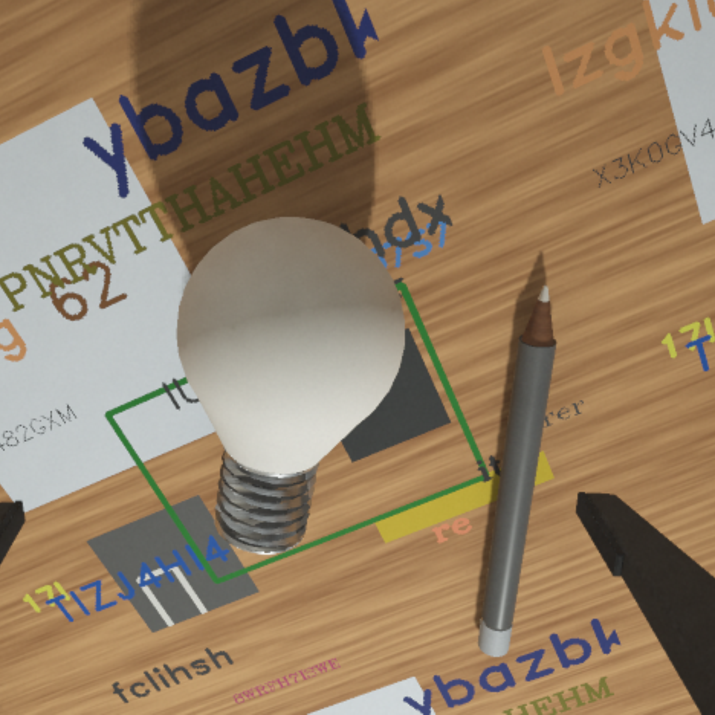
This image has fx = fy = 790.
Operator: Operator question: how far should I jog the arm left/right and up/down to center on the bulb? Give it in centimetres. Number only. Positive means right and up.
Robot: -0.3, +0.9
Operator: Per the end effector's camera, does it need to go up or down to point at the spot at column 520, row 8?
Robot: up
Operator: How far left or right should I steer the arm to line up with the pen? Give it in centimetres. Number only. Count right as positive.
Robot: +6.4
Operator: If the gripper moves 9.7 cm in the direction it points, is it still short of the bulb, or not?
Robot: No
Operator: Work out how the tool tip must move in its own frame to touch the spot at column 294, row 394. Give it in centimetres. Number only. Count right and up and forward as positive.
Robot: -0.1, +0.1, +4.1
